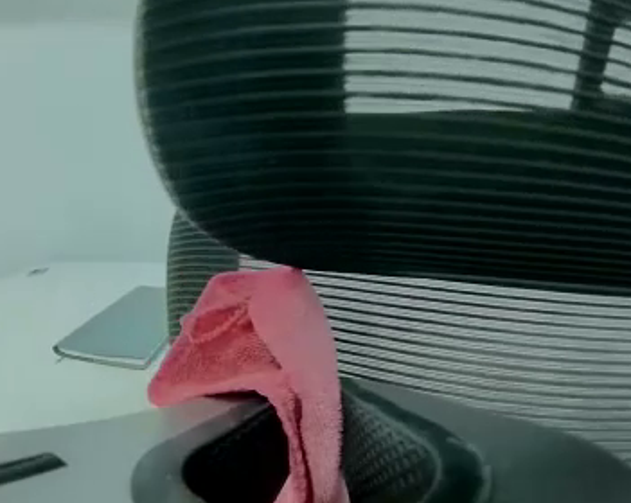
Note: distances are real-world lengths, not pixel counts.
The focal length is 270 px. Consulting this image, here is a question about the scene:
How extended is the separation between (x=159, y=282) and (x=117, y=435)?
53.6 cm

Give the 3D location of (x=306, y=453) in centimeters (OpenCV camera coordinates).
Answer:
(-0.4, 7.4, 8.7)

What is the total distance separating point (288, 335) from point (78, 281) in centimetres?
70.5

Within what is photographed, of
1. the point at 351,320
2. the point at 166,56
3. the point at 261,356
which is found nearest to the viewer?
the point at 166,56

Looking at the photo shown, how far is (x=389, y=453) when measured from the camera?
0.226ft

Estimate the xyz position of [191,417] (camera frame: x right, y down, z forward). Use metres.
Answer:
(-0.036, 0.048, 0.068)

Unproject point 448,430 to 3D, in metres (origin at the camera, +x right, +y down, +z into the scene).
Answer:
(0.034, 0.047, 0.059)

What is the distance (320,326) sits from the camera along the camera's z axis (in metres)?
0.100

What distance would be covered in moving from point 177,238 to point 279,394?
119mm

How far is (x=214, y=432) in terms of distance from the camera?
6.3 cm

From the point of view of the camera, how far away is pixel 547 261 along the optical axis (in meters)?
0.069

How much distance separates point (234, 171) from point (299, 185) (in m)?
0.017

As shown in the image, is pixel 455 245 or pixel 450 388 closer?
pixel 455 245

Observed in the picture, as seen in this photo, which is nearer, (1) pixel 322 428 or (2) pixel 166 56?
(2) pixel 166 56

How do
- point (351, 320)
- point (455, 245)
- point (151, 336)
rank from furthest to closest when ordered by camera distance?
point (151, 336) > point (351, 320) > point (455, 245)

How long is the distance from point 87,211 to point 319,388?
1041mm

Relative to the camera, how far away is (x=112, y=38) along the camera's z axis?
69.8cm

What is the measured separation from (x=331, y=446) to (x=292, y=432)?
1.7cm

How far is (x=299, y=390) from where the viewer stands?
0.089 m

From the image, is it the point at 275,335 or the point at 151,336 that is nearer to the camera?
the point at 275,335

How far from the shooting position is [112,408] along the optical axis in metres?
0.208

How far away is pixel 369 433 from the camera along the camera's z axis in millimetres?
78

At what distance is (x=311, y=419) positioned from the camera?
88mm
